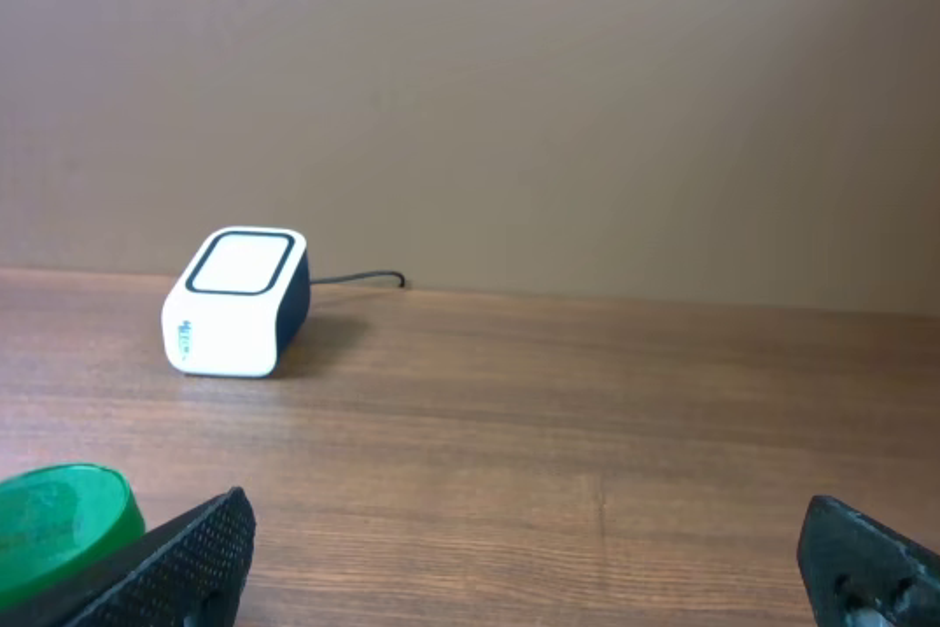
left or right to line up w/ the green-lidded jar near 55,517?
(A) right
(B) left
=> B
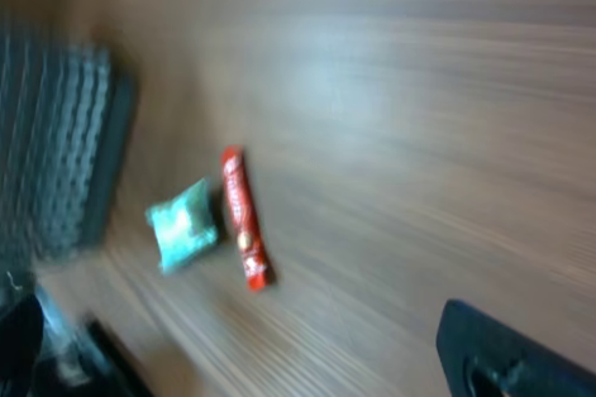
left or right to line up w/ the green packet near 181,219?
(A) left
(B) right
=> A
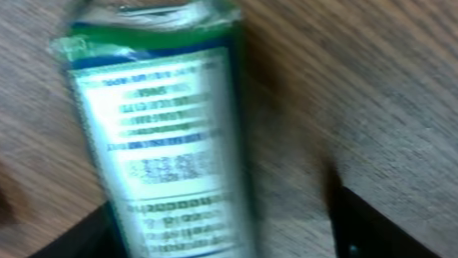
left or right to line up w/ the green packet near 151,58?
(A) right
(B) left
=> B
